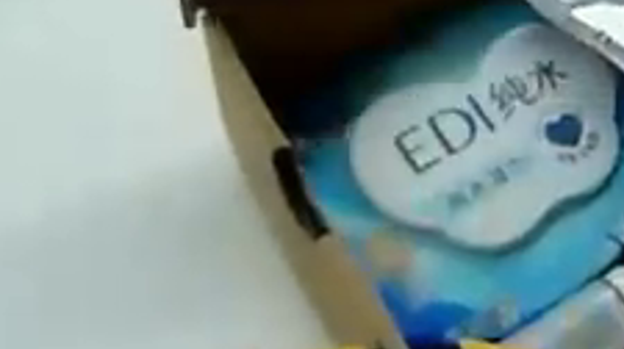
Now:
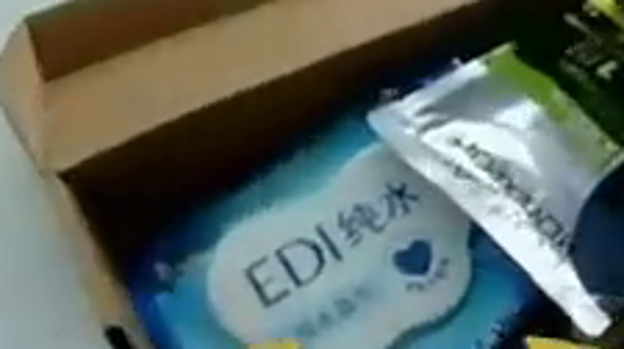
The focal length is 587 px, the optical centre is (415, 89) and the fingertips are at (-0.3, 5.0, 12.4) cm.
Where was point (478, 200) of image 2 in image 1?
out of view
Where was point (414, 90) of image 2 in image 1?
out of view
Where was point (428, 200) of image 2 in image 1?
[576, 77]
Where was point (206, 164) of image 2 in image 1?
[359, 30]
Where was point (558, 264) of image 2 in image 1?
out of view
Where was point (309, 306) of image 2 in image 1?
[461, 173]
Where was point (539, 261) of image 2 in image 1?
out of view
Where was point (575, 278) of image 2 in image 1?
out of view
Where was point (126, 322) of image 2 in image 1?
[292, 151]
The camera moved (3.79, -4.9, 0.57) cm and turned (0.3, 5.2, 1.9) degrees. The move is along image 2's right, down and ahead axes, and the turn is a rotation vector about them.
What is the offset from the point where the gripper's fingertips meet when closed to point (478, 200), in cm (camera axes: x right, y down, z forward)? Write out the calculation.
Same point in image 1: out of view, so can't triangulate
Estimated depth ≈ 20.4 cm
Right of the camera = (x − centre x) × depth / focal length = (478 − 415) × 20.4 / 587 = 2.2 cm
Down from the camera = (y − centre y) × depth / focal length = (200 − 89) × 20.4 / 587 = 3.9 cm
Offset = (right, down, depth) − fingertips = (2.2, 3.9, 20.4) − (-0.3, 5.0, 12.4) = (2.5, -1.1, 8.0) cm
Is that point where the fingertips would close? no
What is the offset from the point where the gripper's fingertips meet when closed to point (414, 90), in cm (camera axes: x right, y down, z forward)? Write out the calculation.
Same point in image 1: out of view, so can't triangulate
Estimated depth ≈ 24.4 cm
Right of the camera = (x − centre x) × depth / focal length = (414 − 415) × 24.4 / 587 = 0.0 cm
Down from the camera = (y − centre y) × depth / focal length = (90 − 89) × 24.4 / 587 = 0.0 cm
Offset = (right, down, depth) − fingertips = (0.0, 0.0, 24.4) − (-0.3, 5.0, 12.4) = (0.3, -5.0, 12.0) cm
Is that point where the fingertips would close? no
